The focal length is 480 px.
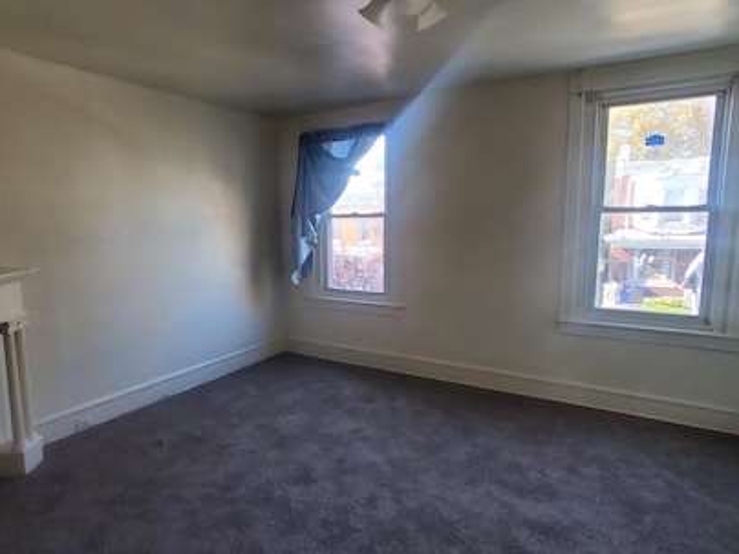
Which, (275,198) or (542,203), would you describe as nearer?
(542,203)

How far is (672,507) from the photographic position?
223 centimetres

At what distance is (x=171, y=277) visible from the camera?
3.45 m

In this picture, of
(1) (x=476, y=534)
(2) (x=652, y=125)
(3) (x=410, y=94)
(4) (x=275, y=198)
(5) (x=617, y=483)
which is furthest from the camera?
(4) (x=275, y=198)

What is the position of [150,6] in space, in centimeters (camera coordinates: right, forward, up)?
(-92, 197, 113)

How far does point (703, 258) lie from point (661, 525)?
161 centimetres

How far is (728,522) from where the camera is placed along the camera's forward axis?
2.13m

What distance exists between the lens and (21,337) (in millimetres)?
2439

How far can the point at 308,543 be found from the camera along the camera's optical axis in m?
1.94

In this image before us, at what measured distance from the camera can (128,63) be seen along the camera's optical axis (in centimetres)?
267

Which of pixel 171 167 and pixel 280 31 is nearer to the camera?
pixel 280 31

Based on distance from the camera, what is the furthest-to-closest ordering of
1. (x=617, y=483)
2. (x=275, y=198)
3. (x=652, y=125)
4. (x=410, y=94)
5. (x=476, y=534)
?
1. (x=275, y=198)
2. (x=410, y=94)
3. (x=652, y=125)
4. (x=617, y=483)
5. (x=476, y=534)

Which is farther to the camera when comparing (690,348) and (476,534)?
(690,348)

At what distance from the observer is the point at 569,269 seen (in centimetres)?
328

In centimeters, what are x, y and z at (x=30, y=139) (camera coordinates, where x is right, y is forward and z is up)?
(-187, 256, 75)

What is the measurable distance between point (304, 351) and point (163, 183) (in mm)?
1980

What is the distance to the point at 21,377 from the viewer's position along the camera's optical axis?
8.01 feet

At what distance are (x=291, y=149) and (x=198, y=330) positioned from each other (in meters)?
1.77

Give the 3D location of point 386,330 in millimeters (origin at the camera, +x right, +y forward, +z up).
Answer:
(134, 4058, -446)

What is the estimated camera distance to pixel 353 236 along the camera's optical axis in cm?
420

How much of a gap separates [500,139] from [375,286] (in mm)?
1532

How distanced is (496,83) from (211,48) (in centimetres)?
192

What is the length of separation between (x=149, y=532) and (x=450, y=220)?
2.73m
